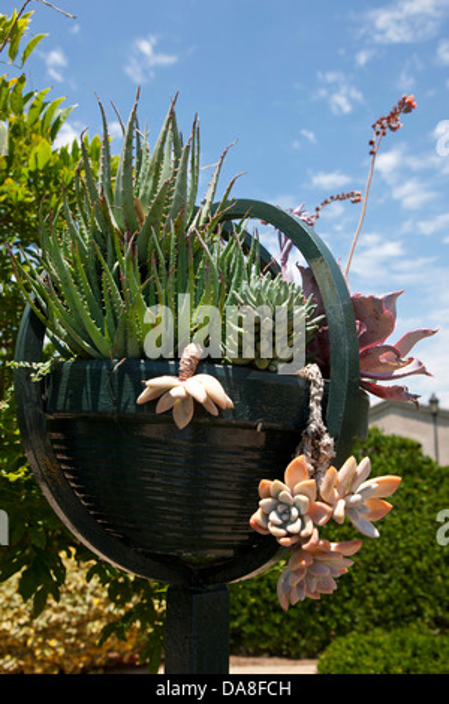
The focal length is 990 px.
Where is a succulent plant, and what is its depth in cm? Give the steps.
Pixel: (142, 252)
Endpoints: (23, 288), (244, 222)
Size in the image = sqrt((244 - 23)^2 + (288 - 222)^2) = 231 px
Real size ≈ 33.5 cm
Depth = focal length * real size / size in the image = 990 * 33.5 / 231 = 143.6 cm
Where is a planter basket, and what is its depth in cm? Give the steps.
Pixel: (168, 465)
Endpoints: (60, 516), (356, 336)
Size in the image = sqrt((356 - 60)^2 + (516 - 336)^2) = 346 px
Real size ≈ 48.1 cm
Depth = focal length * real size / size in the image = 990 * 48.1 / 346 = 137.6 cm
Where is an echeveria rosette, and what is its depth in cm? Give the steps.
Pixel: (373, 342)
Endpoints: (300, 267), (418, 397)
Size in the image = sqrt((418 - 300)^2 + (397 - 267)^2) = 176 px
Real size ≈ 26.1 cm
Depth = focal length * real size / size in the image = 990 * 26.1 / 176 = 146.8 cm
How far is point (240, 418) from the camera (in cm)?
132.1
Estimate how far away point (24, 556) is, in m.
1.860
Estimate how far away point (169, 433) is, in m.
1.323
